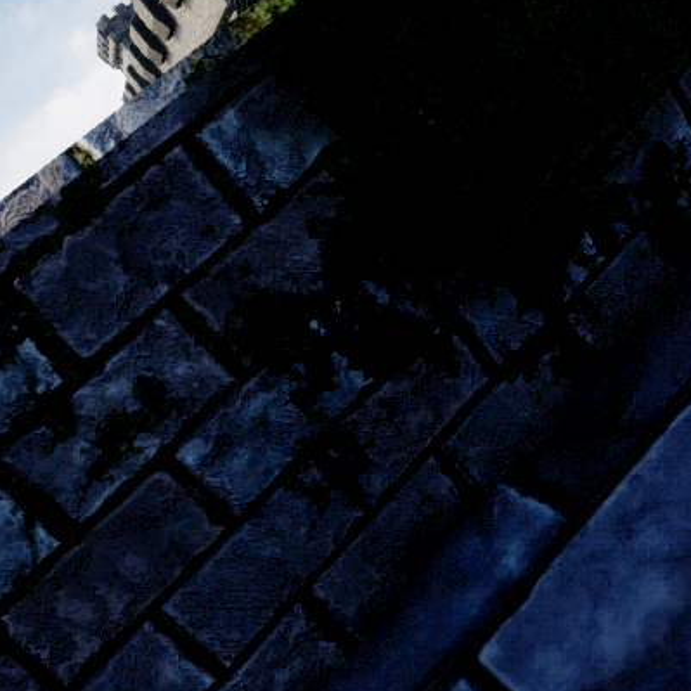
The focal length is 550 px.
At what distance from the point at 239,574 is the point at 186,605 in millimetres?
102

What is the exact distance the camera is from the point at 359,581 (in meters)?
1.12

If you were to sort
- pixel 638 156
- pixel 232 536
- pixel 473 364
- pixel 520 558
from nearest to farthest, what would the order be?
pixel 232 536 < pixel 520 558 < pixel 473 364 < pixel 638 156

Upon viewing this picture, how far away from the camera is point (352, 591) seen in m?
1.11

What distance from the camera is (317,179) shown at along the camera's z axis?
96cm

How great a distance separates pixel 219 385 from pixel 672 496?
75 cm

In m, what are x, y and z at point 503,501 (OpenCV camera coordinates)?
(0.29, 0.29, 1.17)

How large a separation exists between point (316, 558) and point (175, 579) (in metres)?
0.26

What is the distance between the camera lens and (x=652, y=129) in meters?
1.26

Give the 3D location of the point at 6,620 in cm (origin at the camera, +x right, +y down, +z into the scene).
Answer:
(-54, 43, 86)

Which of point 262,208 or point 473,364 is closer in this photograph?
point 262,208

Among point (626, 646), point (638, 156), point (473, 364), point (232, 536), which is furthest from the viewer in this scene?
point (638, 156)

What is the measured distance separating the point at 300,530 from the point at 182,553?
213 mm

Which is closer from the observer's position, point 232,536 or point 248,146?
point 248,146

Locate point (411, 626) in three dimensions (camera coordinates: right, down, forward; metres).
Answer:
(0.11, 0.50, 1.10)

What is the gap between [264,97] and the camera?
2.95ft

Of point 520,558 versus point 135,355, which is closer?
point 135,355

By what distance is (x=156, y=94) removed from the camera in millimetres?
851

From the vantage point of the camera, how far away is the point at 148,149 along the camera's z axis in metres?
0.84

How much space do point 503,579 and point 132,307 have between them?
0.79 metres

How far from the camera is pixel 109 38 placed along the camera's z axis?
62004mm

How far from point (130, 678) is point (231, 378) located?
524 mm

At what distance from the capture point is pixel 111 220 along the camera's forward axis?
83 centimetres
